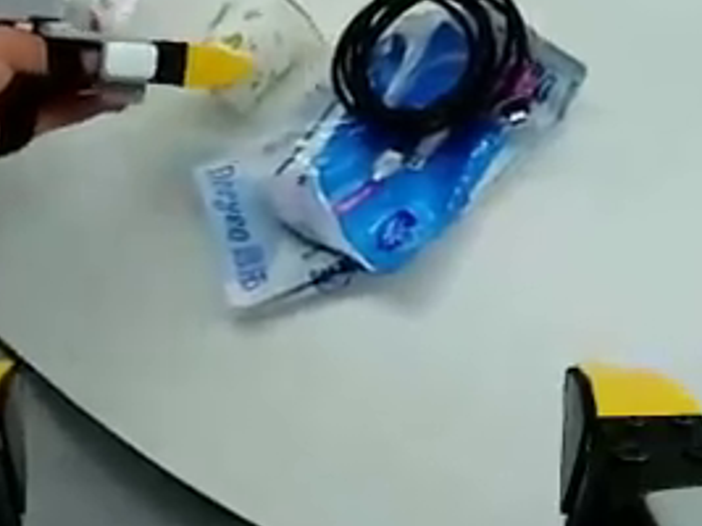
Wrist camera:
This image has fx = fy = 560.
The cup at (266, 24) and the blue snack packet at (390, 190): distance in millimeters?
Roughly 150 mm

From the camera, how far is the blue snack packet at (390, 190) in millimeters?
Roughly 263 mm

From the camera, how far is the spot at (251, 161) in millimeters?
Roughly 330 mm

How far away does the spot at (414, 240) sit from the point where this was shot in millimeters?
Roughly 246 mm

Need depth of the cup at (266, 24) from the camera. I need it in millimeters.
Roughly 326 mm

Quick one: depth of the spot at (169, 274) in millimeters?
Roughly 341 mm

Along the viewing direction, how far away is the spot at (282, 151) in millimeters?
Roughly 324 mm

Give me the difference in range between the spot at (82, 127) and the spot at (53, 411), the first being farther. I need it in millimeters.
Roughly 148 mm

